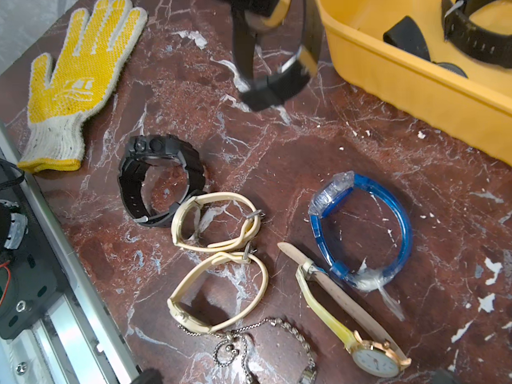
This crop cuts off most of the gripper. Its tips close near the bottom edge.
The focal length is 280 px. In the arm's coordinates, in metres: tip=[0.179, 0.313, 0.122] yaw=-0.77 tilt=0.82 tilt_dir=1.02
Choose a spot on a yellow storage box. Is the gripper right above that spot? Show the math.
Yellow storage box: pixel (466, 114)
Going straight down, the gripper lands at: (333, 352)
Error right in the image: about 0.098 m
Error up in the image: about 0.141 m
Image right, in the arm's axes = (cos(yaw), sin(yaw)) = (cos(-0.77), sin(-0.77)) = (0.718, -0.696)
Image up, in the arm's axes = (-sin(yaw), cos(yaw)) = (0.696, 0.718)
Move = error right * image right + error up * image up = 0.098 * (0.718, -0.696) + 0.141 * (0.696, 0.718) = (0.168, 0.033) m
Goal = tip + move = (0.179, 0.313) + (0.168, 0.033) = (0.347, 0.346) m
Distance to move = sqrt(0.168^2 + 0.033^2) = 0.171 m
Lined up (within 0.02 m)? 0.171 >= 0.02, so no
